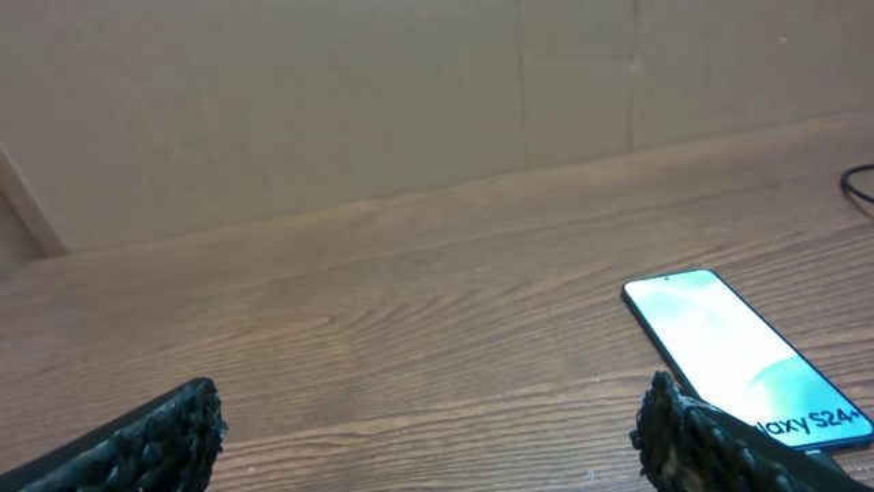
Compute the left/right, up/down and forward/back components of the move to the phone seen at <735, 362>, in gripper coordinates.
0.190 metres right / 0.117 metres down / 0.149 metres forward
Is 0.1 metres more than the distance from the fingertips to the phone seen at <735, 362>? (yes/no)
no
